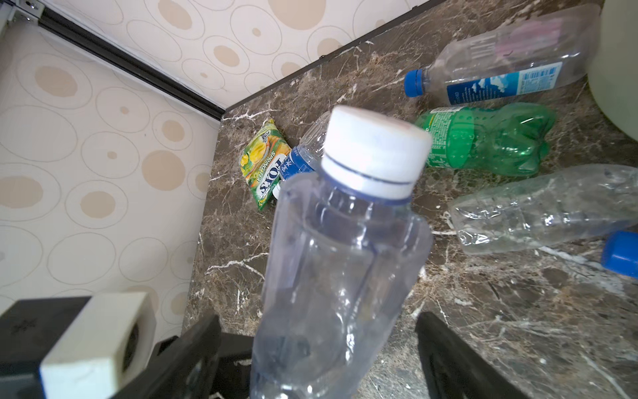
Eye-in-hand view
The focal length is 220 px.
Prompt: Suppose a caption reads 'the green Sprite bottle @ (490, 138) appears on the right side of the blue-labelled bottle @ (303, 155)'. Is the caption correct?
1. yes
2. no
Response: 1

Prompt: Suppose you stand behind the camera facing the same way. Which shoulder, left or right, is the green Sprite bottle @ (490, 138) farther from?
1. right
2. left
Response: 2

Prompt: If the blue-labelled bottle @ (303, 155) and the green Sprite bottle @ (490, 138) were lined up directly in front of the lens without changing how far each is from it, which would stay fully visible, the green Sprite bottle @ (490, 138) or the blue-labelled bottle @ (303, 155)?
1. the blue-labelled bottle
2. the green Sprite bottle
Response: 2

Prompt: For the green Sprite bottle @ (490, 138) and the blue-labelled bottle @ (303, 155) to be equally far from the camera by moving only the blue-labelled bottle @ (303, 155), should the blue-labelled bottle @ (303, 155) go toward the camera or away from the camera?
1. away from the camera
2. toward the camera
Response: 2

